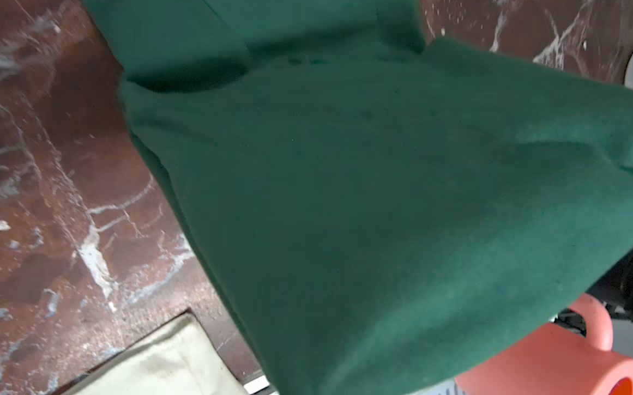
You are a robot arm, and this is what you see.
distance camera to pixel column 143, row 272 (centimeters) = 24
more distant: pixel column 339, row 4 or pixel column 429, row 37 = pixel column 429, row 37
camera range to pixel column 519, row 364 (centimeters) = 30
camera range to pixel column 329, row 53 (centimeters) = 27
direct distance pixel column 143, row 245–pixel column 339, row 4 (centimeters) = 21
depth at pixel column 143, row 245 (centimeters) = 23
